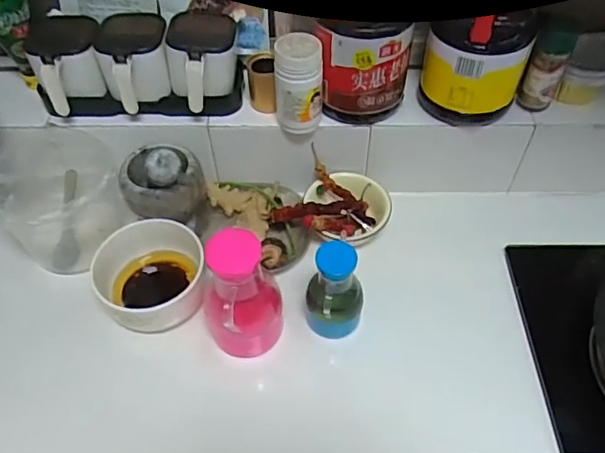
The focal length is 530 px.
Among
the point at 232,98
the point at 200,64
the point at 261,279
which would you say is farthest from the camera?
the point at 232,98

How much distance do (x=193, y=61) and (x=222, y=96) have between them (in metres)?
0.063

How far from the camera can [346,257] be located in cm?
53.1

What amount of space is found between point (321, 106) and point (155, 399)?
42.6 cm

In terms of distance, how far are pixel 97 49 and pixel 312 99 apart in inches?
9.89

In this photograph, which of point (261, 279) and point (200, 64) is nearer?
point (261, 279)

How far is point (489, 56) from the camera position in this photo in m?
0.561

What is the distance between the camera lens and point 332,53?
574mm

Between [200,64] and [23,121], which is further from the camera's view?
[23,121]

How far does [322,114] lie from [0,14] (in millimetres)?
391

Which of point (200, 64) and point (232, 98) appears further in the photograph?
point (232, 98)

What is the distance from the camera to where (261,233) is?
0.678m

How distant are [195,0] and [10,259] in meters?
0.395

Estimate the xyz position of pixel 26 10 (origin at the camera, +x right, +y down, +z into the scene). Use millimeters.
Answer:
(-327, -256, 627)

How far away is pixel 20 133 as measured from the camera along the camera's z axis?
65.0 centimetres

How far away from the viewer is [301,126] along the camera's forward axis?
0.630m

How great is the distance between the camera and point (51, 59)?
0.594 m

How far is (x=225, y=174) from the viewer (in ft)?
2.496

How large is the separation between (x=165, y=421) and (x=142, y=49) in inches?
18.12

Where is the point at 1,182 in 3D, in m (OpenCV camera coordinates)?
(-0.365, -0.054, 0.641)

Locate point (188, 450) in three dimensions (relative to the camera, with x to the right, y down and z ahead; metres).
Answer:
(-0.145, 0.286, 0.674)

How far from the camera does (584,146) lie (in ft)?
2.127

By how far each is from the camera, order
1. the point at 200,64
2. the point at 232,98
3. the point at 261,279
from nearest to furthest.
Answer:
the point at 261,279
the point at 200,64
the point at 232,98
